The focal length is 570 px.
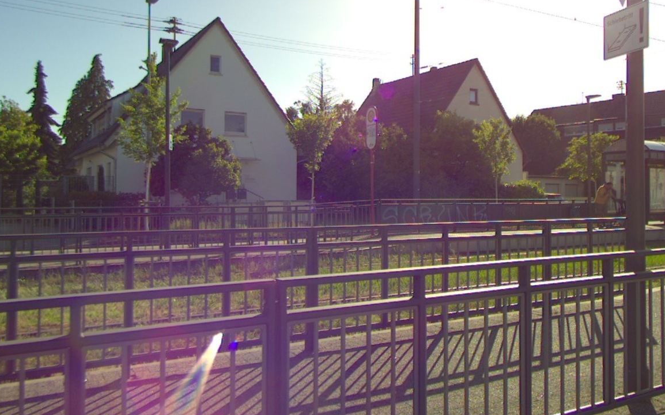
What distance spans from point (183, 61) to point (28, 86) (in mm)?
42829

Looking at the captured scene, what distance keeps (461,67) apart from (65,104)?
3431cm

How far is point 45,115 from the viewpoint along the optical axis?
200ft

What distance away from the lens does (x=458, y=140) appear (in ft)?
97.6

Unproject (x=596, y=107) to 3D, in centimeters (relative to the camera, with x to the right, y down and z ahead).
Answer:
(2985, -1090, 6389)

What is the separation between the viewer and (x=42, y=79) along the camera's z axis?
61706 mm

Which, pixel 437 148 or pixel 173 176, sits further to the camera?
pixel 437 148

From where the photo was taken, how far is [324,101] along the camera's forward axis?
115 ft

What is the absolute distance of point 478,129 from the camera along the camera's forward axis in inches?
1095

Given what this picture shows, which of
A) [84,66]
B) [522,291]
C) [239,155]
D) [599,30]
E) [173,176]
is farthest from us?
[84,66]

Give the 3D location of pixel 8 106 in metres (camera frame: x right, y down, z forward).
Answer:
(-29.58, -8.87, 51.29)

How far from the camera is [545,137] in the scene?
6129 cm

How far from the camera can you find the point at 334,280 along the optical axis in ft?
28.8

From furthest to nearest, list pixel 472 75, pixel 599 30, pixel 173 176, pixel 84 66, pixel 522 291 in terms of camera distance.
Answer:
pixel 84 66
pixel 472 75
pixel 173 176
pixel 522 291
pixel 599 30

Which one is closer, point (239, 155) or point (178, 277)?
point (178, 277)

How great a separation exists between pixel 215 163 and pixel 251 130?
5.76 meters

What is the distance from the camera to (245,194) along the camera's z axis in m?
29.6

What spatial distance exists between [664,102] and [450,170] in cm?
3771

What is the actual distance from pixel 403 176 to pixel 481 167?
14.8ft

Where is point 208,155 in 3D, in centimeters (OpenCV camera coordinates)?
(-519, -212, 2371)

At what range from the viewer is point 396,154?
31044 millimetres

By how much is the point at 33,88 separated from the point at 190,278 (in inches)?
2432
